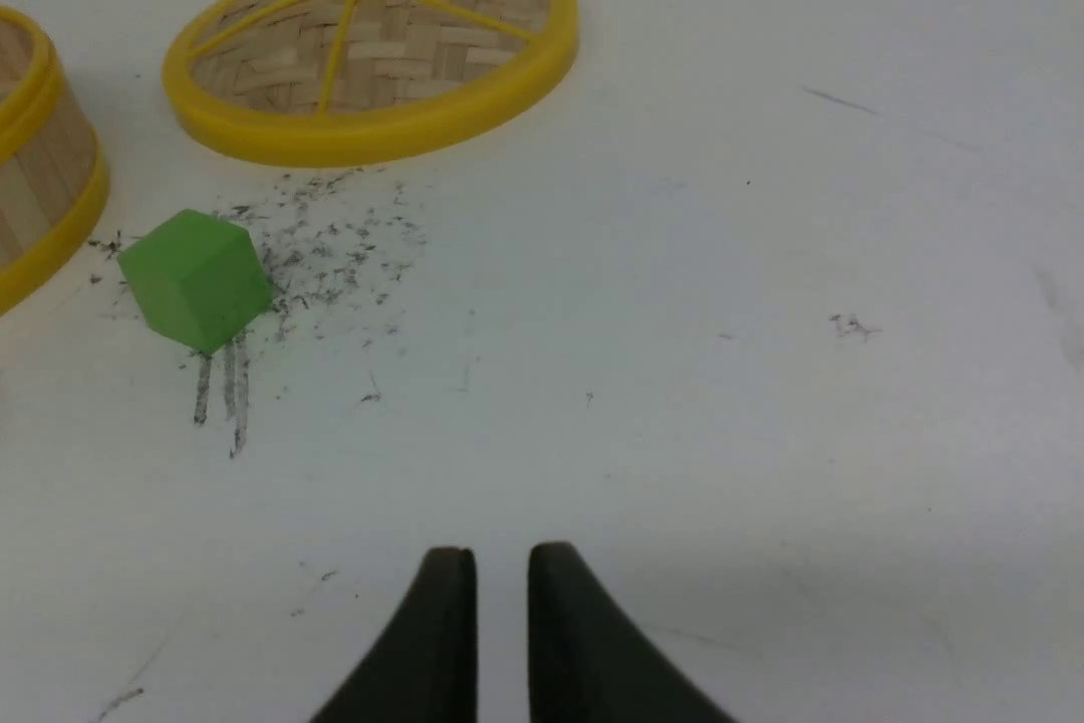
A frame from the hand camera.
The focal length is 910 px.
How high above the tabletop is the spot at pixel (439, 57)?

2.3 centimetres

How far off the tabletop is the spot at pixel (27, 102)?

6.1 centimetres

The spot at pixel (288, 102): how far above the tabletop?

2.0 centimetres

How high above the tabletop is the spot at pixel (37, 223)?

2.2 centimetres

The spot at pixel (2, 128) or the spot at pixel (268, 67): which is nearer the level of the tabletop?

the spot at pixel (268, 67)

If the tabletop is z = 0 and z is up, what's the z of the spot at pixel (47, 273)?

0.0 centimetres

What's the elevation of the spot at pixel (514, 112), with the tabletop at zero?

0.0 centimetres

